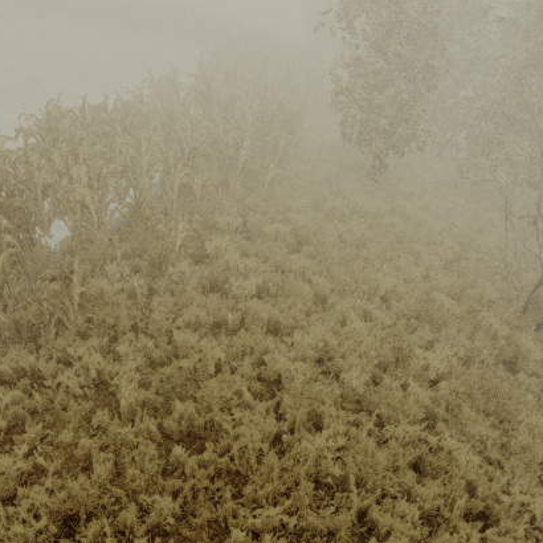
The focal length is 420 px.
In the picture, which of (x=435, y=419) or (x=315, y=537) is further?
(x=435, y=419)

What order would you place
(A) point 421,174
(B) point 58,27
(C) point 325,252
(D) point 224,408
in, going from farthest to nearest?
(B) point 58,27
(A) point 421,174
(C) point 325,252
(D) point 224,408

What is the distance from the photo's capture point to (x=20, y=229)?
7089 millimetres

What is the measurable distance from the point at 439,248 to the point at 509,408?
504 centimetres

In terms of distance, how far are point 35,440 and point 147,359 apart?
5.83ft

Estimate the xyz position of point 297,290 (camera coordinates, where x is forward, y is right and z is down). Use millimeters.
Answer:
(7352, 473, 361)

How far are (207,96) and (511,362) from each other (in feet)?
40.2

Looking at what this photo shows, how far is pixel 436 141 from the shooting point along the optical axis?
52.6 feet

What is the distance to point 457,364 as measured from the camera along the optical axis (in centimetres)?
676

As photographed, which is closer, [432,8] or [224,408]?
[224,408]

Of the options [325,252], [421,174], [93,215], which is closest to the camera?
[93,215]

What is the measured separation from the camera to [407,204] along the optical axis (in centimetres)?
1164

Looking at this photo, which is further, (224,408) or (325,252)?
(325,252)

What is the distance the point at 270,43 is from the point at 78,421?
28.2 meters

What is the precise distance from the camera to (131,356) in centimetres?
579

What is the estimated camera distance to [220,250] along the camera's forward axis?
8427mm

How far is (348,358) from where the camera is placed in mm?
6220

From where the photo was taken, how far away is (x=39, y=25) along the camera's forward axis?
28.6m

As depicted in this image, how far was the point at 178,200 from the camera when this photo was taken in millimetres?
10014

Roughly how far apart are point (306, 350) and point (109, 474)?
122 inches

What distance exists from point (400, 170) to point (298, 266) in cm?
790

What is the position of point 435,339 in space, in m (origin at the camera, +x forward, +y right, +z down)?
(7.29, 2.94, 1.23)
